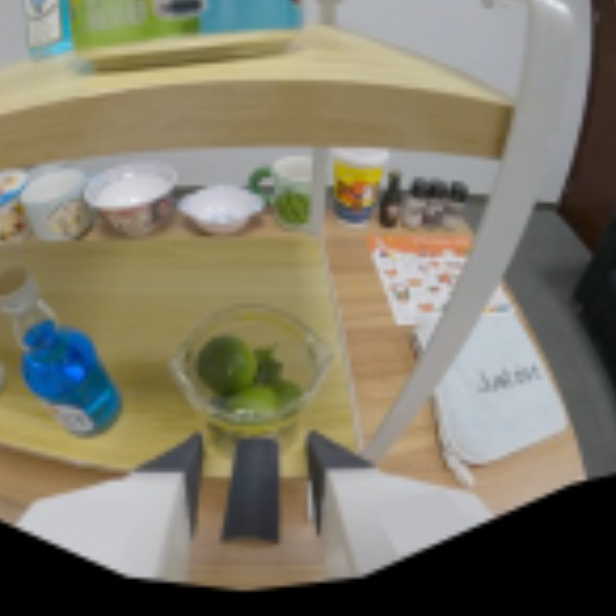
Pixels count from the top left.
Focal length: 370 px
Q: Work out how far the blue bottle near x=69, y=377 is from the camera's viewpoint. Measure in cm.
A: approx. 13.4 cm
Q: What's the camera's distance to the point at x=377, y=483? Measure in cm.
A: approx. 9.4 cm
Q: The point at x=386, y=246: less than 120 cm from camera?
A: yes
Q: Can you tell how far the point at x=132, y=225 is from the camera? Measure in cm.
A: approx. 49.1 cm
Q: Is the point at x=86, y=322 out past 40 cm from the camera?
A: no
